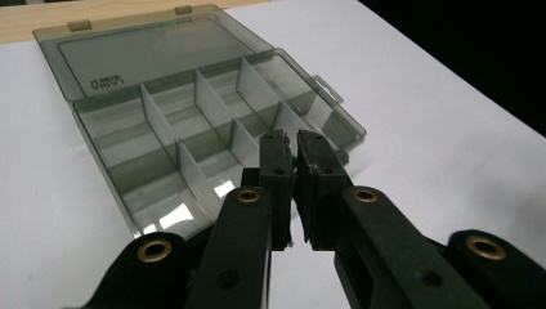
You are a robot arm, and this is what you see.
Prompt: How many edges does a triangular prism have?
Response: A triangular prism has nine edges.

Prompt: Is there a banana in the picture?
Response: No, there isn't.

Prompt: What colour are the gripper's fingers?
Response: Black

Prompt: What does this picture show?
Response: A black gripper reaches over a white surface toward an open, see-through plastic case divided into compartments.

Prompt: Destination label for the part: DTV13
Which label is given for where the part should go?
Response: The part should go to DTV13.

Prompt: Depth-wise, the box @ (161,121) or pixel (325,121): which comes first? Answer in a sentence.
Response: From the camera's viewpoint, the closer of the box @ (161,121) and pixel (325,121) is the box @ (161,121).

